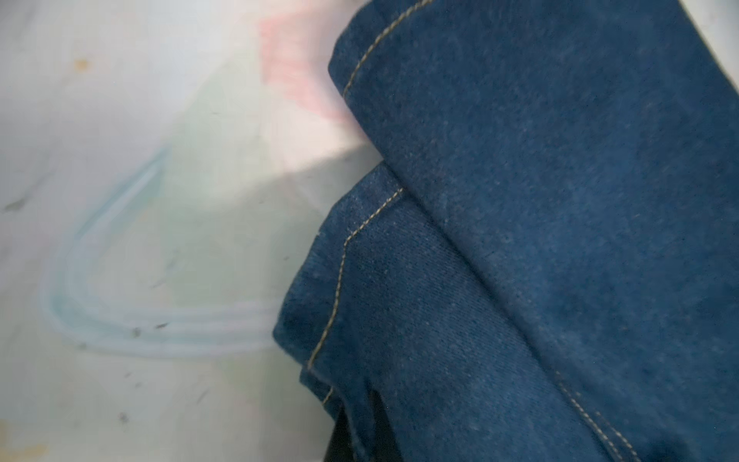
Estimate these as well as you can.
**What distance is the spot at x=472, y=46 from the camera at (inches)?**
3.9 inches

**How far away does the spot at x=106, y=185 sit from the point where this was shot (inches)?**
4.2 inches

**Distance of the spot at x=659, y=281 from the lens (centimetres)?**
10.0 centimetres

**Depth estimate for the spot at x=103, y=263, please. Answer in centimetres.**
10.3 centimetres

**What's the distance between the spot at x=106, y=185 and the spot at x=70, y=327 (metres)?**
0.054 metres

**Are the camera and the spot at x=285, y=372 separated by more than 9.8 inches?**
nope

